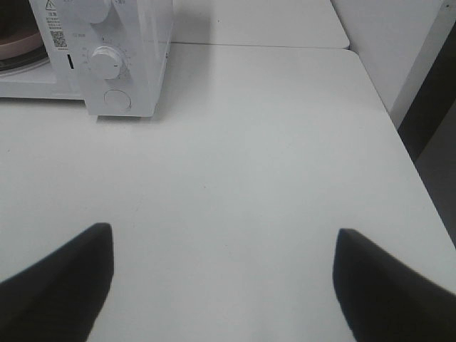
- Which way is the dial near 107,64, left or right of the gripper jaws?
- Left, no doubt.
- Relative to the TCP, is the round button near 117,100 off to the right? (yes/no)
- no
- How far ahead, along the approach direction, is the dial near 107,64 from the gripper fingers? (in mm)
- Around 351 mm to go.
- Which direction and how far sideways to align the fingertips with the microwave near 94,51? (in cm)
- Probably 15.6 cm left.
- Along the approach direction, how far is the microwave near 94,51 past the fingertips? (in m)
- Looks like 0.358 m.
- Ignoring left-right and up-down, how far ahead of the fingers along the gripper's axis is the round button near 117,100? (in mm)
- Close to 391 mm.
